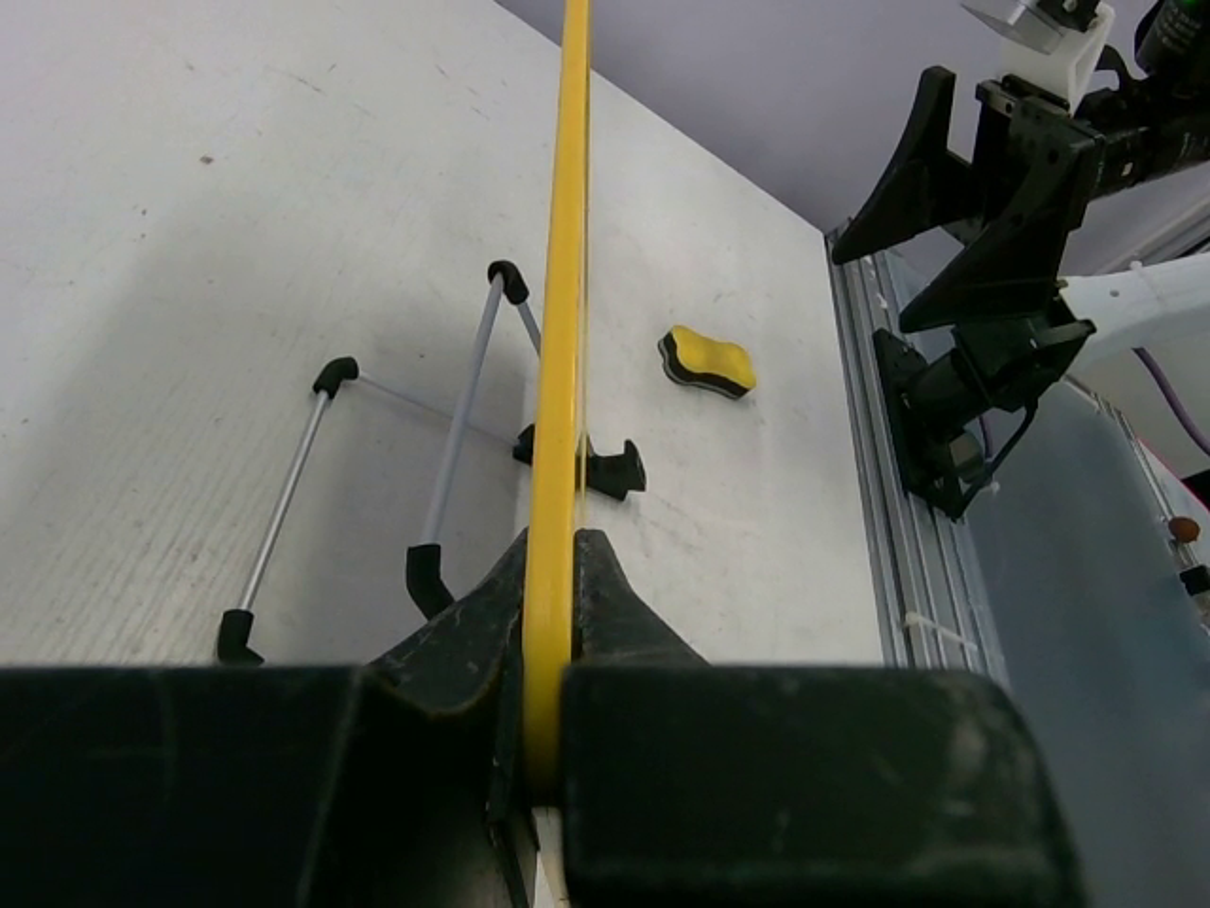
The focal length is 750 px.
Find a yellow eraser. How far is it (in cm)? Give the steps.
Location: (700, 360)
Endpoints: (659, 347), (755, 381)
Apparent size = sqrt((755 - 659)^2 + (381 - 347)^2) = 102 px
True size: about 7.5 cm
Distance from the camera = focal length * true size / apparent size = 750 * 7.5 / 102 = 55.1 cm
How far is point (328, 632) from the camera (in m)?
0.295
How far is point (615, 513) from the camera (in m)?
0.414
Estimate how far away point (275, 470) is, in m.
0.319
